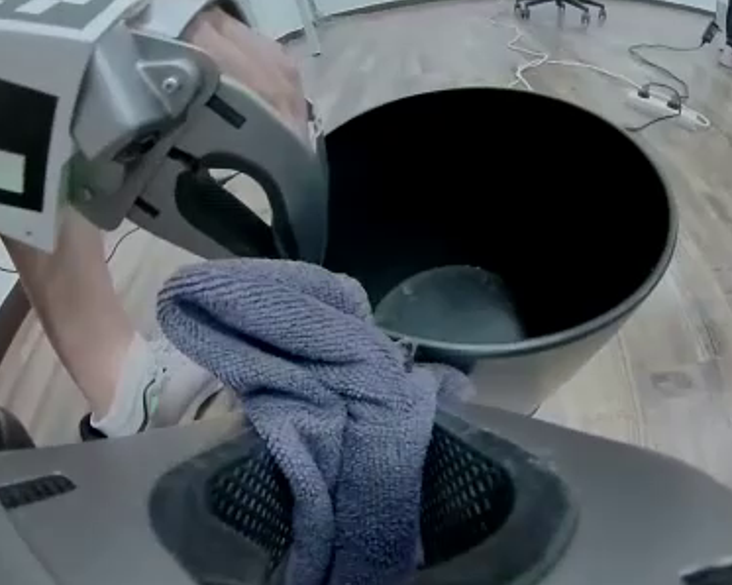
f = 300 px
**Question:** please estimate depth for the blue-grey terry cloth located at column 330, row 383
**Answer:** 79 mm

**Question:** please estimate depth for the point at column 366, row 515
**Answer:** 76 mm

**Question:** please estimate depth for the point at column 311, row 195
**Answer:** 129 mm

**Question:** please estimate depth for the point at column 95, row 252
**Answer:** 239 mm

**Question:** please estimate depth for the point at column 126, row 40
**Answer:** 58 mm

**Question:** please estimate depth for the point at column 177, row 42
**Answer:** 67 mm

